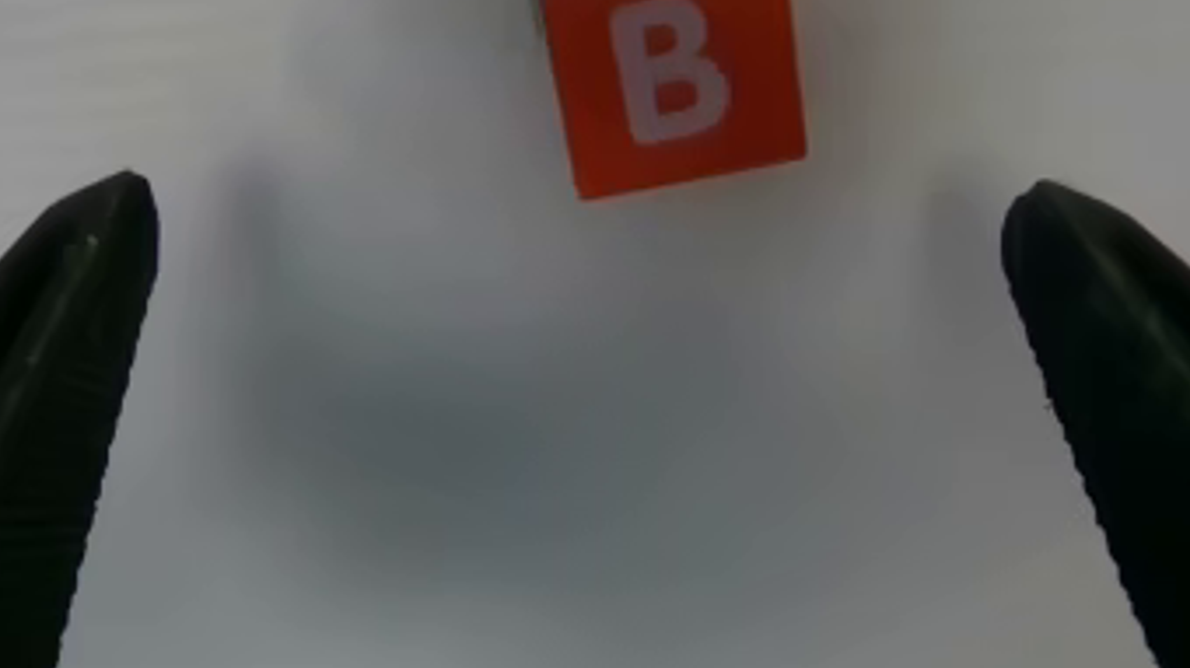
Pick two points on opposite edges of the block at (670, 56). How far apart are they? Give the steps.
Real span ≈ 2.9 cm
Edges: (554, 79), (792, 34)
Apparent span = √((792 − 554)² + (79 − 34)²) = 242 px
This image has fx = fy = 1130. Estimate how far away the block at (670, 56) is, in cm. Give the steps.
Distance from the camera = focal length × real span / apparent span = 1130 × 2.9 / 242 = 13.5 cm
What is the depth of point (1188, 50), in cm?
15.3
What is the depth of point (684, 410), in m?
0.176
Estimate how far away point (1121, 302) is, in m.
0.099
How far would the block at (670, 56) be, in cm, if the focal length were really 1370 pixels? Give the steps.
Distance from the camera = focal length × real span / apparent span = 1370 × 2.9 / 242 = 16.4 cm
